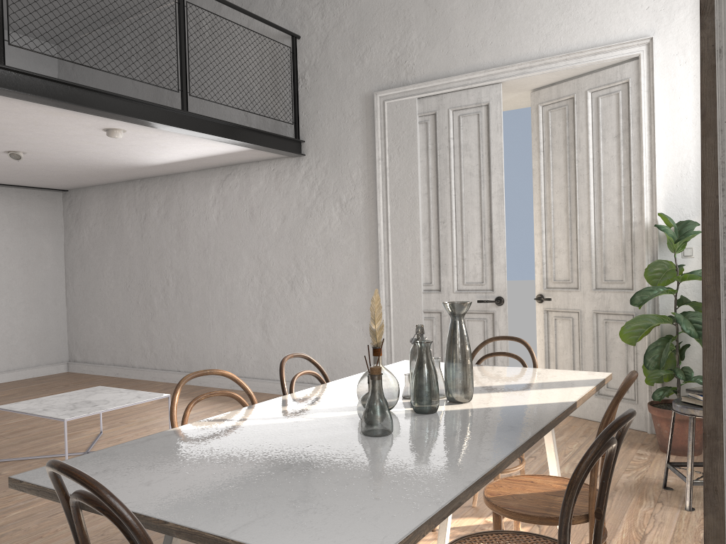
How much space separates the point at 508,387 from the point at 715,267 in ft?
4.26

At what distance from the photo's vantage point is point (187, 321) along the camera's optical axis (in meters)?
7.32

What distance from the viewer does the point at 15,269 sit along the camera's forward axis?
26.3 feet

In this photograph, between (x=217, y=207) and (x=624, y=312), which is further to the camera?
(x=217, y=207)

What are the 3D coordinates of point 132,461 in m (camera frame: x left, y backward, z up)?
(0.65, -1.77, -0.52)

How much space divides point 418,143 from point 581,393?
11.9ft

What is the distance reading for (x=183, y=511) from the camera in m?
1.39

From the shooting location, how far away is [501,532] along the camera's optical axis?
2004 millimetres

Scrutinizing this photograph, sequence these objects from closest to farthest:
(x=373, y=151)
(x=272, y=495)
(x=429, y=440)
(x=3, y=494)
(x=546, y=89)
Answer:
(x=272, y=495), (x=429, y=440), (x=3, y=494), (x=546, y=89), (x=373, y=151)

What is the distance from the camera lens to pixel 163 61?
7408 millimetres

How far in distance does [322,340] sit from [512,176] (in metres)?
41.7

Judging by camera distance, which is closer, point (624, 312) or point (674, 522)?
point (674, 522)

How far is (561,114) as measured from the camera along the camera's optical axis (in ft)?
17.4

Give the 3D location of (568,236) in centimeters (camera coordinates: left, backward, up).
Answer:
(-172, -528, 34)

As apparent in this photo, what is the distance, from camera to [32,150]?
5738mm

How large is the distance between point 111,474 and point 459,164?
14.4 ft

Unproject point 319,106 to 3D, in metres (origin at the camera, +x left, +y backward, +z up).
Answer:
(0.43, -6.23, 1.69)

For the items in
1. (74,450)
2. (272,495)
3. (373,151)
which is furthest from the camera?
(373,151)

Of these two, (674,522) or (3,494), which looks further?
(3,494)

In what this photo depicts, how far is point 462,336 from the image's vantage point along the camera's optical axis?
2376 mm

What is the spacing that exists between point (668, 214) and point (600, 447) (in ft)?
11.9

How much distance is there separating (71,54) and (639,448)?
8.15 m

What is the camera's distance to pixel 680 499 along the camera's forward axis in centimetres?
340
